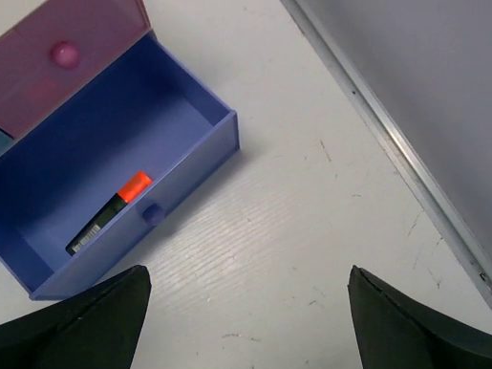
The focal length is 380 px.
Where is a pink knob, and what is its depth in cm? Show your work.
Position in the image: (65, 53)
Endpoints: (60, 66), (71, 44)
Size in pixels = √((71 − 60)² + (66 − 44)²) = 25 px
Physical size ≈ 1.9 cm
Distance from the camera = focal length × physical size ÷ size in pixels = 380 × 1.9 ÷ 25 = 28.9 cm
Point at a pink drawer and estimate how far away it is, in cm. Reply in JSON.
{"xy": [20, 78], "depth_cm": 27.2}
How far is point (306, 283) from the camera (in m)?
0.367
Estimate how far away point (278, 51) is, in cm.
41.8
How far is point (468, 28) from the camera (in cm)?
30.2
